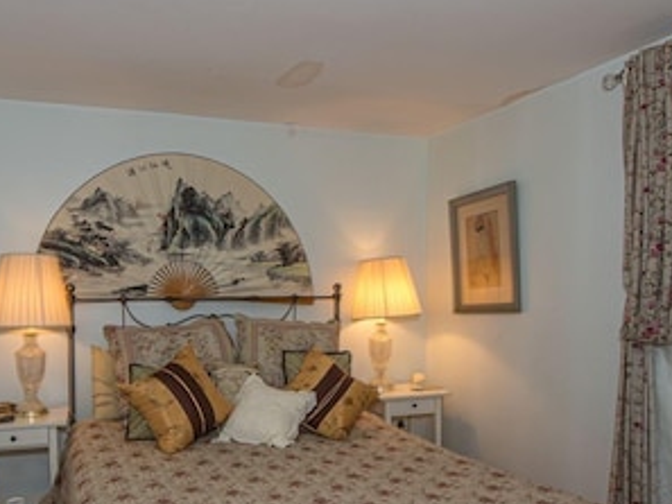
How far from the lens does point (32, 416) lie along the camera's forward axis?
9.54 feet

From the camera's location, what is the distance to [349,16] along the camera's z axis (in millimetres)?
2523

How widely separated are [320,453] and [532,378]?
1.44 m

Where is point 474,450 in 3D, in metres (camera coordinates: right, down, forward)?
(0.82, 1.23, 3.79)

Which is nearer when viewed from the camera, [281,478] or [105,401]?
[281,478]

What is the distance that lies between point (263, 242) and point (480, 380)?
5.15ft

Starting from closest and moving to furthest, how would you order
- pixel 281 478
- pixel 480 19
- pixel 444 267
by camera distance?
1. pixel 281 478
2. pixel 480 19
3. pixel 444 267

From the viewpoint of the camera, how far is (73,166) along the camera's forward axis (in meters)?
3.42

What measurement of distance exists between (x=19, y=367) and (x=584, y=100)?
124 inches

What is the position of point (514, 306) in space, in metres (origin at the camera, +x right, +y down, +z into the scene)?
(0.97, 0.32, 3.55)

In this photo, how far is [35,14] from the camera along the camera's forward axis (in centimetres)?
233

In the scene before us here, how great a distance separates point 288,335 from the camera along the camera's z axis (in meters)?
3.43

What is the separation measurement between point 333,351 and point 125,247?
1.34 m

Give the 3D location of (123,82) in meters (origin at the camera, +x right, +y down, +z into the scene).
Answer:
(-1.08, -0.84, 3.09)

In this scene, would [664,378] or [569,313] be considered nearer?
[664,378]

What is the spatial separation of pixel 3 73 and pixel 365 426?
247 cm

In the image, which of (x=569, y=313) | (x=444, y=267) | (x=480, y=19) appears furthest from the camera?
(x=444, y=267)

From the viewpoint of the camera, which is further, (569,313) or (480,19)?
(569,313)

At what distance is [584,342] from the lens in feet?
10.4

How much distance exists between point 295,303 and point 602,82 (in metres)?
2.01

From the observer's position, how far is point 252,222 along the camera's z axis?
3828mm

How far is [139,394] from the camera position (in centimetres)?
263

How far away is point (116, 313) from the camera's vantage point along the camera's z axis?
11.3ft
